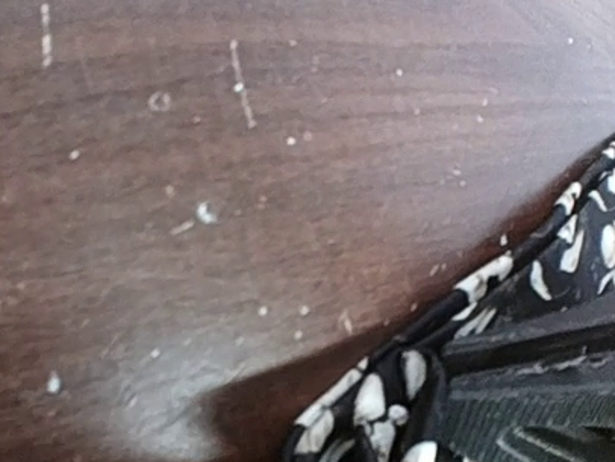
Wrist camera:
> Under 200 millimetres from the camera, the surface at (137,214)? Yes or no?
Yes
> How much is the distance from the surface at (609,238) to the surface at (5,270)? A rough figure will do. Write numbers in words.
One hundred eighty-six millimetres
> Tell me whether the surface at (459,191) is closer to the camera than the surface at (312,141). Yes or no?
No
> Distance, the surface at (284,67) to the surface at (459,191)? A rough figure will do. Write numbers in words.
Fifty-nine millimetres
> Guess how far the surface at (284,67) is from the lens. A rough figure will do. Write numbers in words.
One hundred three millimetres
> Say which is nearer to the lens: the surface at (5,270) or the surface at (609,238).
The surface at (5,270)
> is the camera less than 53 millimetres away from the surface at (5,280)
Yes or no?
No
